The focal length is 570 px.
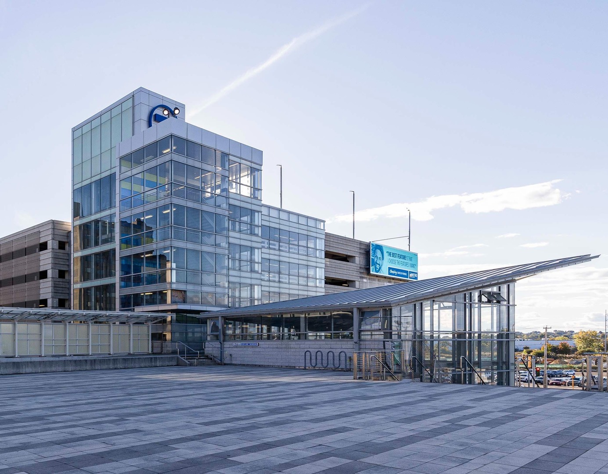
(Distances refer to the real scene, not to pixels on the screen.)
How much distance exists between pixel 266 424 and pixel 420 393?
8.30 meters

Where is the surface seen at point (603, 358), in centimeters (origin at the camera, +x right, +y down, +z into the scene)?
(1090, 442, 2078)

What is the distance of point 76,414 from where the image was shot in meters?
14.9

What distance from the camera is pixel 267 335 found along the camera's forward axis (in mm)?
37406

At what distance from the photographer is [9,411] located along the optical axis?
15766 millimetres

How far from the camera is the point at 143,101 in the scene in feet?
166

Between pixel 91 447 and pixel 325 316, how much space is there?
76.6 ft

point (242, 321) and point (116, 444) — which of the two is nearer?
point (116, 444)

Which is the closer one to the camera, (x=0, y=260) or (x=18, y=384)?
(x=18, y=384)

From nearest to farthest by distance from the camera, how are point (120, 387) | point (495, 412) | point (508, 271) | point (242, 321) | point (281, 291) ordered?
point (495, 412) < point (120, 387) < point (508, 271) < point (242, 321) < point (281, 291)

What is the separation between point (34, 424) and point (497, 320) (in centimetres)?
2587

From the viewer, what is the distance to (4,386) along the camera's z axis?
23.6 metres

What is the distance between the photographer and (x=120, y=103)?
52.2 meters

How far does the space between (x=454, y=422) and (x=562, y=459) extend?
3.94 meters

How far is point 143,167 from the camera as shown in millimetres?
48594

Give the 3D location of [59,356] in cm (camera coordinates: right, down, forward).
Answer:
(-1609, 784, 3756)

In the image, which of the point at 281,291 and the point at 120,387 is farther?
the point at 281,291

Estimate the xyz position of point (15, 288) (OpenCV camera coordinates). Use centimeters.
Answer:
(-3218, 575, 6359)

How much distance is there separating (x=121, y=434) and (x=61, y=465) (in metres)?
2.81

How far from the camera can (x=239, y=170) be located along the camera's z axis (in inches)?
2041

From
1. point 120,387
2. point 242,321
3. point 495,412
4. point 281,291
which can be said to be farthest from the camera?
point 281,291

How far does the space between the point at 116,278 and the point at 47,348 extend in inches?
527

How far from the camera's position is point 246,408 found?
621 inches
